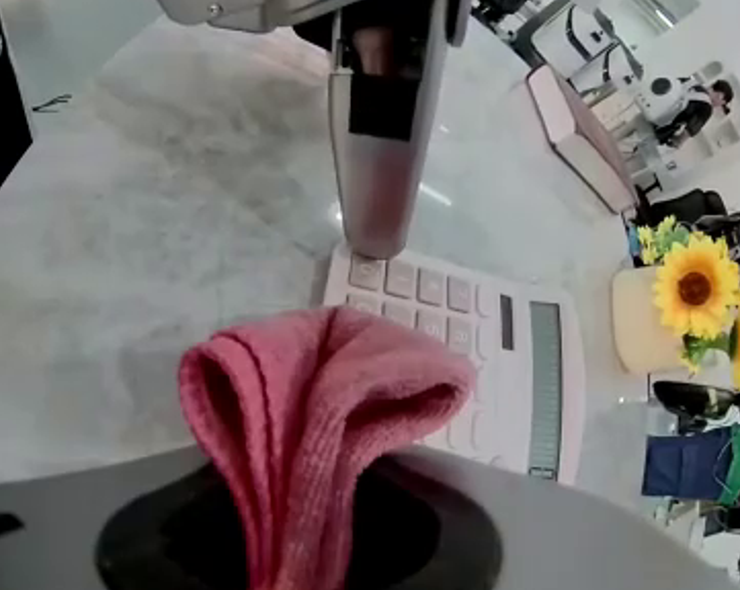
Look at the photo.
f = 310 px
Q: Looking from the camera, how much further away is the calculator at (x=478, y=353) than pixel (x=169, y=5) in mm? Tell me briefly.
A: Measured from the camera, the calculator at (x=478, y=353) sits behind pixel (x=169, y=5) by 85 mm.
Q: Looking from the camera, how much further away is pixel (x=566, y=62) than pixel (x=70, y=265) in mm? Tell me briefly.
A: Measured from the camera, pixel (x=566, y=62) sits behind pixel (x=70, y=265) by 2750 mm.
Q: Looking from the camera, how much further away is pixel (x=390, y=203) than pixel (x=203, y=433) in mm? Tell me briefly.
A: Measured from the camera, pixel (x=390, y=203) sits behind pixel (x=203, y=433) by 41 mm.
Q: please estimate depth for pixel (x=58, y=300)
I need it in mm. Tell me briefly.
A: Pixel (x=58, y=300) appears at a camera distance of 81 mm.
Q: Give the 3D distance separating pixel (x=169, y=5) and the calculator at (x=478, y=353). I need it in mm. Tell me briefly.
A: As the crow flies, pixel (x=169, y=5) to the calculator at (x=478, y=353) is 203 mm.
Q: Would you say pixel (x=218, y=238) lies more than 300 mm from where the camera is? (Y/N)
A: N
